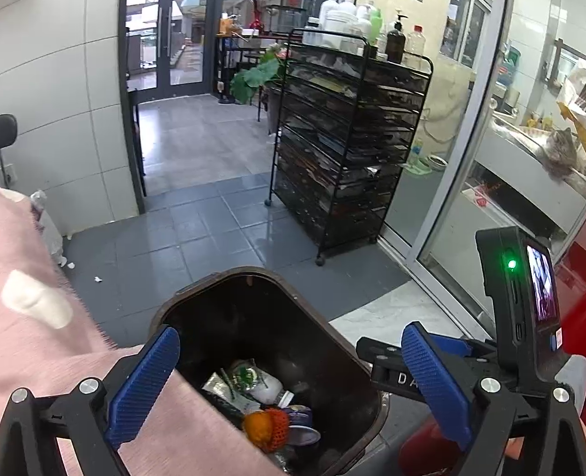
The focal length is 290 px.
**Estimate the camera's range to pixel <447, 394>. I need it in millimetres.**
71 millimetres

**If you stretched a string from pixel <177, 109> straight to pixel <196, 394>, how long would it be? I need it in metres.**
3.771 metres

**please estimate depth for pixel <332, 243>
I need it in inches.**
47.5 inches

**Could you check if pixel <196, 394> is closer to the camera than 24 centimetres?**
yes

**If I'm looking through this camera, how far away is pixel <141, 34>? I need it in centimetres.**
284.2 centimetres

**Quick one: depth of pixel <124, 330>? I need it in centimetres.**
82.9 centimetres

